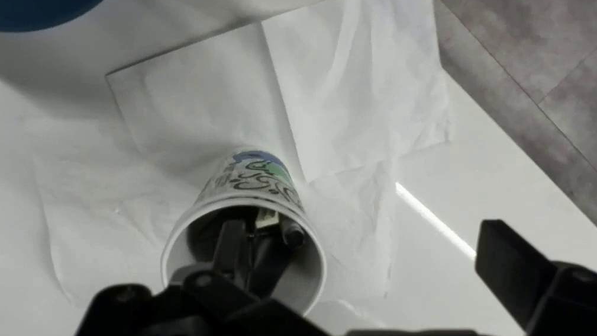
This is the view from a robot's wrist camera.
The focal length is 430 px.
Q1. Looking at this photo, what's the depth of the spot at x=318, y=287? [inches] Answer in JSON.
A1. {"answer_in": 9.5}

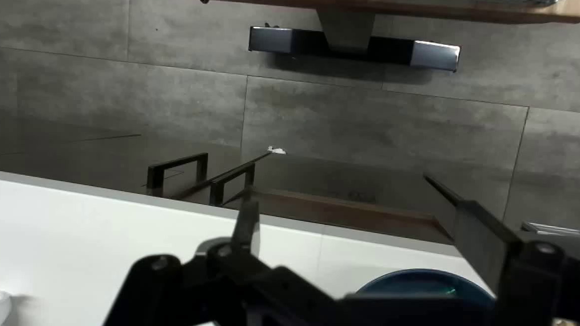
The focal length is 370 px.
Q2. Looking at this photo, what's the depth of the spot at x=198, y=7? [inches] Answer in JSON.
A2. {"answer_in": 53.8}

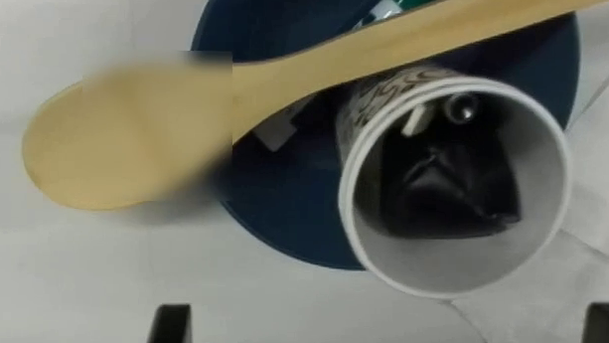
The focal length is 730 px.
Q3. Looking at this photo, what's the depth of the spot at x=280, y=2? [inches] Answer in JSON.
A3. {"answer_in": 14.8}

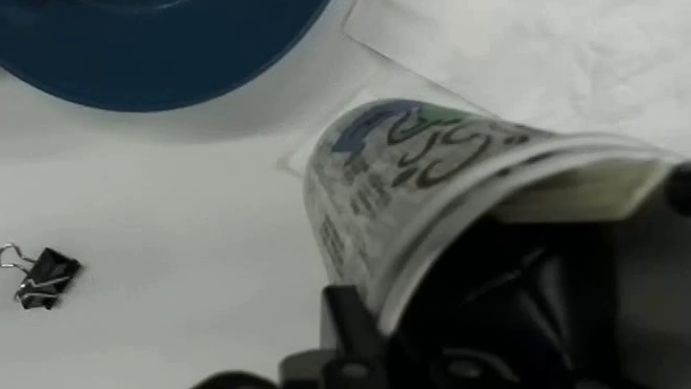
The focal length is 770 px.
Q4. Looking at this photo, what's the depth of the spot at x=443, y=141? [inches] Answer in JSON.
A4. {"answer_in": 7.4}

